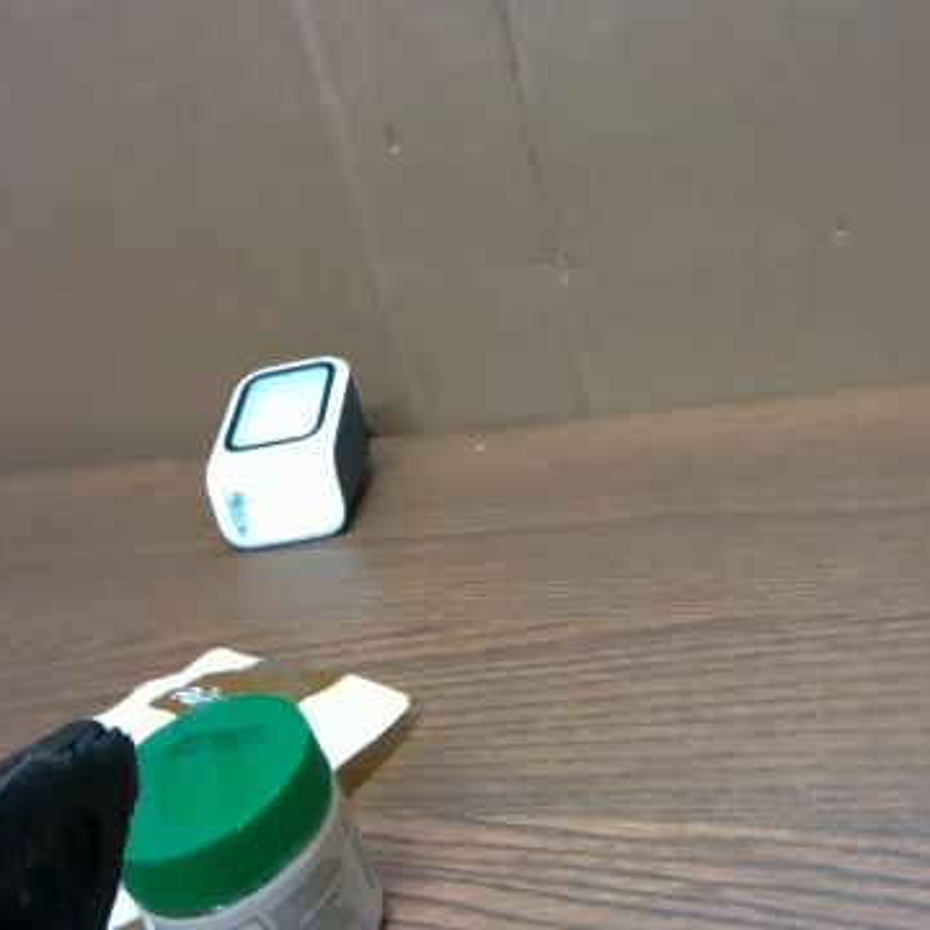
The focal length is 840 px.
Looking at the wrist feed, should the fingers be moved up or down to point at the jar?
1: down
2: up

1

Along the approach direction, how far is the jar past the fingertips?
1: 17.1 centimeters
2: 9.6 centimeters
3: 5.4 centimeters

2

sideways move needed to align with the jar?
1: left: 8.9 centimeters
2: right: 8.9 centimeters

1

